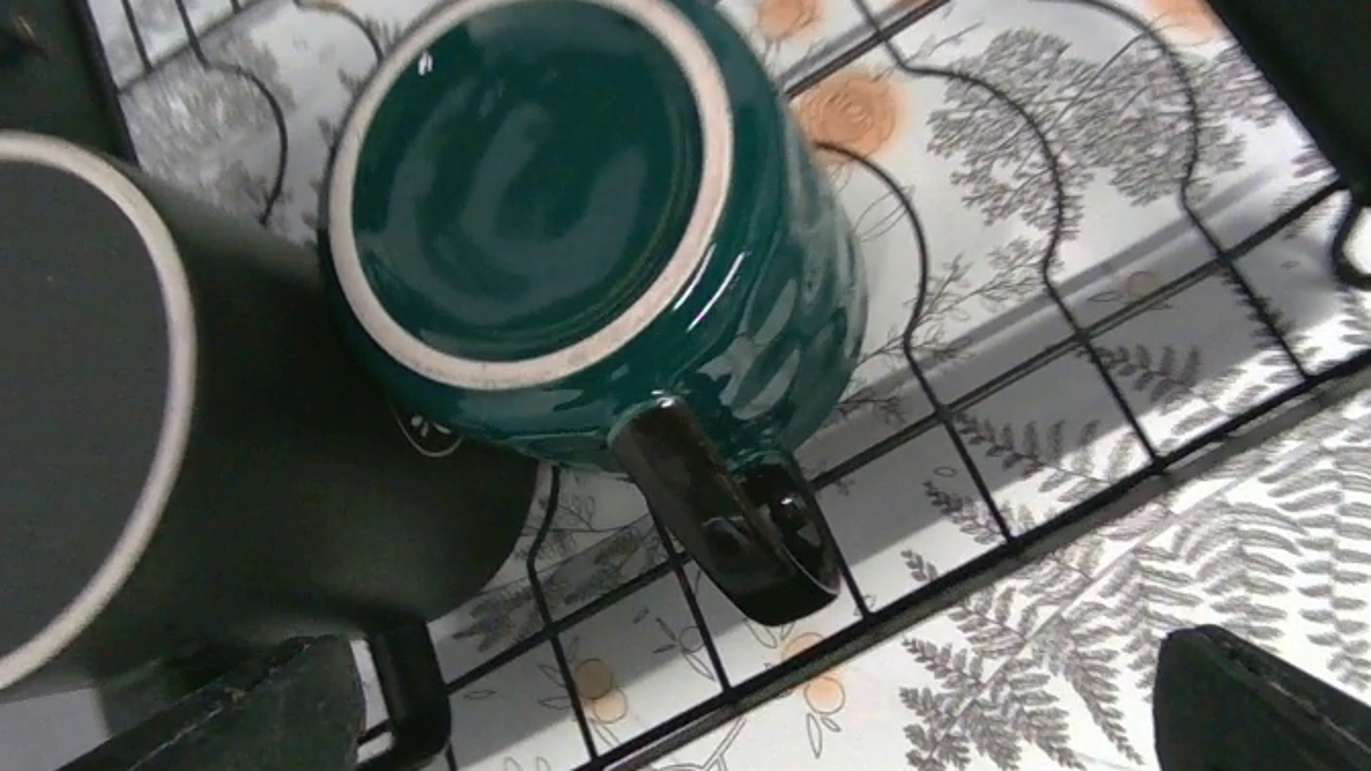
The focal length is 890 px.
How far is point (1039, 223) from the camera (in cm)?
22.8
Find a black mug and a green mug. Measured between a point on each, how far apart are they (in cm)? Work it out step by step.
Black mug: at (162, 494), depth ~ 11.5 cm
Green mug: at (594, 266), depth ~ 13.1 cm
Difference in the image plane ~ 6.3 cm
Depth difference = 13.1 - 11.5 = 1.6 cm
Straight-line distance = sqrt(difference in the image plane**2 + depth difference**2) = sqrt(6.3**2 + 1.6**2) = 6.5 cm
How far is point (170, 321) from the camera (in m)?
0.120
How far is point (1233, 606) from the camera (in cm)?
20.1
